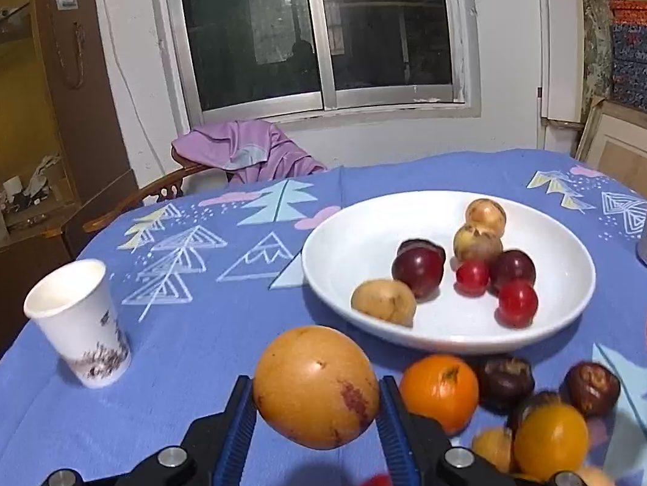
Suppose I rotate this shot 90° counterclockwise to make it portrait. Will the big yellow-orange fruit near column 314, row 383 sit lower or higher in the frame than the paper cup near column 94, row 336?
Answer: higher
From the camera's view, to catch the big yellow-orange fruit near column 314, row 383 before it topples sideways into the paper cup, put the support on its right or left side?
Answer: left
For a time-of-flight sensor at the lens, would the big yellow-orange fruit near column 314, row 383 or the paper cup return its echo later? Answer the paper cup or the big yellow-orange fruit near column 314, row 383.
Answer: the paper cup
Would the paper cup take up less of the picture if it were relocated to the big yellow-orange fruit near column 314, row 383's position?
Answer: no
